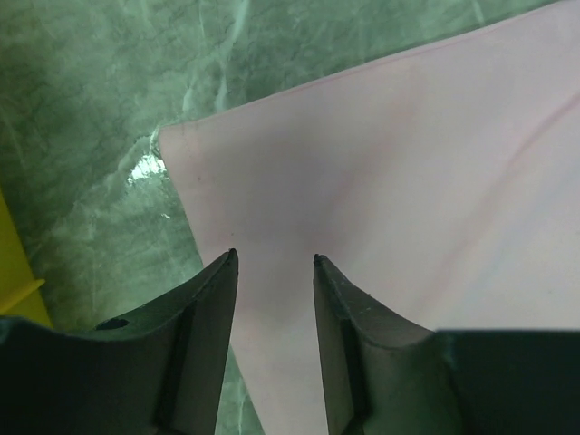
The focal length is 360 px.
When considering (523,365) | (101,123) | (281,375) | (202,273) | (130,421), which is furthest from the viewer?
(281,375)

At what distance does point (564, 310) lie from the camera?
230 millimetres

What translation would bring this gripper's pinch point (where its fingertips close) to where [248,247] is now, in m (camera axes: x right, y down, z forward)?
(-0.015, -0.003, 0.039)

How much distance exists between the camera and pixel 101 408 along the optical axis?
5.1 cm

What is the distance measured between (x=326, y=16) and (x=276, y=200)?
9.1 centimetres

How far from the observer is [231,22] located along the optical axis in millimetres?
161

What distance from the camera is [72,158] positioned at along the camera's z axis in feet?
0.542

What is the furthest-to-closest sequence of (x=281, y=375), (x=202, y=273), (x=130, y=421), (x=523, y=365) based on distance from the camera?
(x=281, y=375)
(x=202, y=273)
(x=130, y=421)
(x=523, y=365)

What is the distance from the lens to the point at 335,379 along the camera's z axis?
7.9 centimetres

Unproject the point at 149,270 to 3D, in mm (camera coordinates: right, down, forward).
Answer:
(-72, 26, 184)

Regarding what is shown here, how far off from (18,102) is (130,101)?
0.048 metres

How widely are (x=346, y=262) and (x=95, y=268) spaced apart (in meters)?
0.132

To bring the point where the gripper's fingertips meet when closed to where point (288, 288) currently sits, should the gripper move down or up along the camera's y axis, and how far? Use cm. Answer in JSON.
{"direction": "down", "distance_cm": 2.1}

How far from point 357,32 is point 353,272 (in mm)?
124

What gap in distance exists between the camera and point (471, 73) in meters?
0.183

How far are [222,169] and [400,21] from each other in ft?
0.371

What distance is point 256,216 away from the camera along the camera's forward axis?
0.185 m

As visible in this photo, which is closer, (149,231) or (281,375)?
(149,231)

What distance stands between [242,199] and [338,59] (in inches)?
3.29

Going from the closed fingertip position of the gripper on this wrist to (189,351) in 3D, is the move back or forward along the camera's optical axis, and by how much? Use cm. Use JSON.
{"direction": "back", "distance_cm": 6.9}

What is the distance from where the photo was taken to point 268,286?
0.196 meters

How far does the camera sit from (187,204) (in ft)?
0.585

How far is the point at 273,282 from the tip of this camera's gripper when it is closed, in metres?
0.049

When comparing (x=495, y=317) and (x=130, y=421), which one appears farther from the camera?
(x=495, y=317)

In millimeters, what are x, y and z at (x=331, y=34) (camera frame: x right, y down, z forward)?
(20, -88, 169)

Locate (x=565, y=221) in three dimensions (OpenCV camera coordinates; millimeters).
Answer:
(168, 1, 213)

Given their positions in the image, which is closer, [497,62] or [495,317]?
[497,62]
